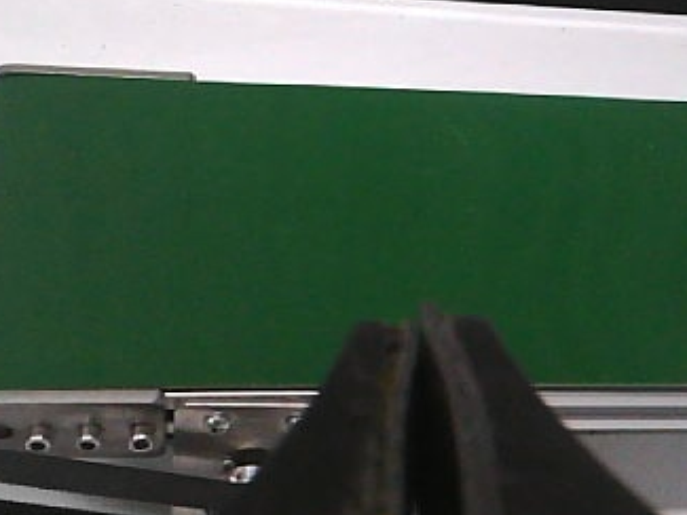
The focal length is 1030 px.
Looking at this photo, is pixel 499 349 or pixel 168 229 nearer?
pixel 499 349

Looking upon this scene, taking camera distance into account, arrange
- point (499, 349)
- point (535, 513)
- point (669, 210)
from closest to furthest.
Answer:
point (535, 513) → point (499, 349) → point (669, 210)

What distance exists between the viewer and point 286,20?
0.575 m

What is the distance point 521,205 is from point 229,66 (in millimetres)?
216

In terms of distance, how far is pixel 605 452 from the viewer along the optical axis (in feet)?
1.298

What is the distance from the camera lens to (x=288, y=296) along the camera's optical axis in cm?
34.6

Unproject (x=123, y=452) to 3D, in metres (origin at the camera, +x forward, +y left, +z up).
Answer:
(0.321, 0.065, -0.057)

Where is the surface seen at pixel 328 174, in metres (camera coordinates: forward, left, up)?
(0.388, 0.006, 0.031)

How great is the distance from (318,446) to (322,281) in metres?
0.260

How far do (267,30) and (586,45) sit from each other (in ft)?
0.603

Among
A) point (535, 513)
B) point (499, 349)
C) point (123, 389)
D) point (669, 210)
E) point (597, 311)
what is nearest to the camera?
point (535, 513)

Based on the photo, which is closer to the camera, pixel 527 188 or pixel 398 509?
pixel 398 509

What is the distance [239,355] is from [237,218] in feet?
0.198

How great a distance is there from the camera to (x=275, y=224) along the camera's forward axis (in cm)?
36.8

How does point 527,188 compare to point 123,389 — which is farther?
point 527,188

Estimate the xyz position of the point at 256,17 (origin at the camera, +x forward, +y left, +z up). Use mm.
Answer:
(573, 49, 134)

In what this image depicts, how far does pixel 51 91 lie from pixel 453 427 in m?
0.341

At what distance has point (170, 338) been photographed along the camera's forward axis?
1.083 feet

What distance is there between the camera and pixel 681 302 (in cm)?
35.7

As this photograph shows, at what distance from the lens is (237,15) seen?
1.878ft

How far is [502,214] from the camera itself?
1.247 ft

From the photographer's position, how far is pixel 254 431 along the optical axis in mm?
326

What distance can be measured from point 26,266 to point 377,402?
268 mm
